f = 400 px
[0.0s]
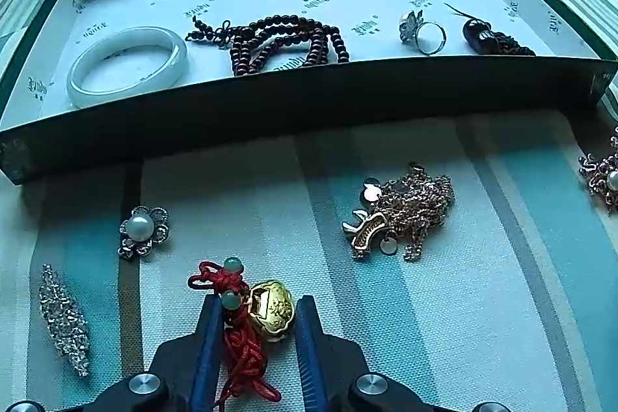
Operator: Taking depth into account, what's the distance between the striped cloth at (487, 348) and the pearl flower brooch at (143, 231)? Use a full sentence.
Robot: A string stretched from the striped cloth at (487, 348) to the pearl flower brooch at (143, 231) would measure 12.9 centimetres.
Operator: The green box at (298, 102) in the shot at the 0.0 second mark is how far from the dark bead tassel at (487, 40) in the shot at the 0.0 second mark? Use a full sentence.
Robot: The dark bead tassel at (487, 40) in the shot at the 0.0 second mark and the green box at (298, 102) in the shot at the 0.0 second mark are 12.7 centimetres apart.
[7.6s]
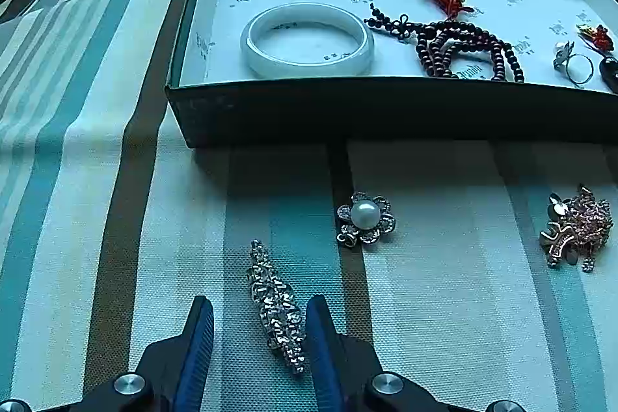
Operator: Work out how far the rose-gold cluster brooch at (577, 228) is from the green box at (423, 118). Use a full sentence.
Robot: The rose-gold cluster brooch at (577, 228) and the green box at (423, 118) are 8.2 centimetres apart.
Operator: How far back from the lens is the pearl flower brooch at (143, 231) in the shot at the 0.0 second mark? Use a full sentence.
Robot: The range from the camera to the pearl flower brooch at (143, 231) in the shot at the 0.0 second mark is 14.3 centimetres.
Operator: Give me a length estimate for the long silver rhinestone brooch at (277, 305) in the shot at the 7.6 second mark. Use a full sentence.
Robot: End to end, the long silver rhinestone brooch at (277, 305) in the shot at the 7.6 second mark spans about 4.7 centimetres.
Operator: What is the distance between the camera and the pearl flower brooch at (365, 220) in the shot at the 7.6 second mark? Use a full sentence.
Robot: From the lens, the pearl flower brooch at (365, 220) in the shot at the 7.6 second mark is about 13.7 centimetres away.
